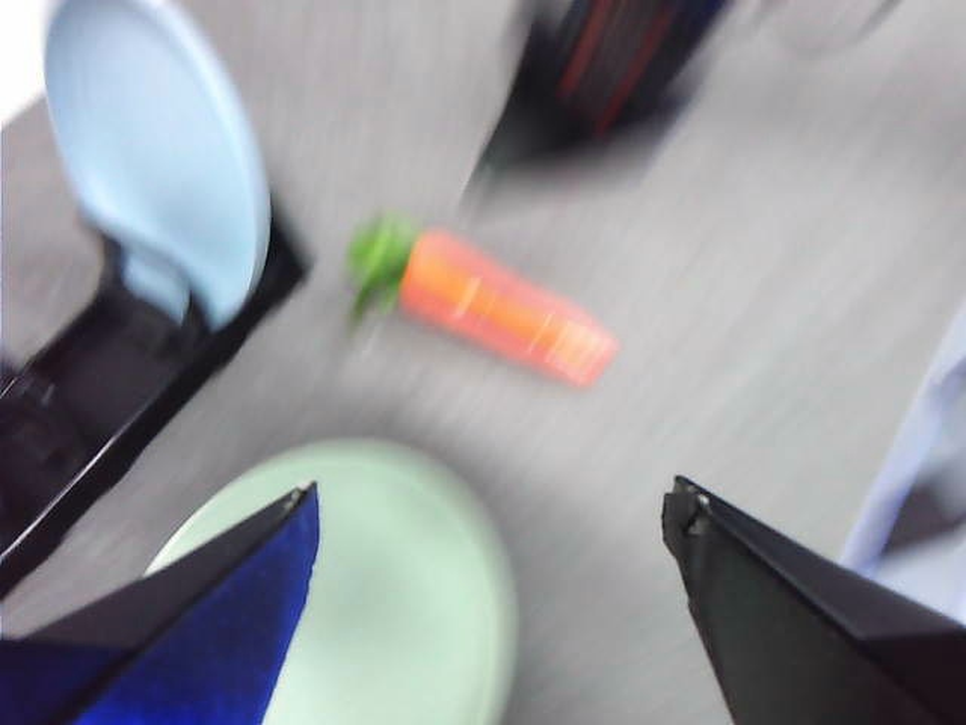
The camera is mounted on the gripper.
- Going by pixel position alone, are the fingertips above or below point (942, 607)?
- Above.
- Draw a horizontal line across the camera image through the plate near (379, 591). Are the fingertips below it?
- No.
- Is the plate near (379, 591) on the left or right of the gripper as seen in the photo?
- Left.
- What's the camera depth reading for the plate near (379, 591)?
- Around 14.2 inches.
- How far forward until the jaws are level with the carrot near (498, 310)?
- Around 11.2 inches.
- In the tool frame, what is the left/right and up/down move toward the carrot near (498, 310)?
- Right: 0.1 inches / down: 1.7 inches.
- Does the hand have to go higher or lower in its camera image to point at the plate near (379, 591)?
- Down.
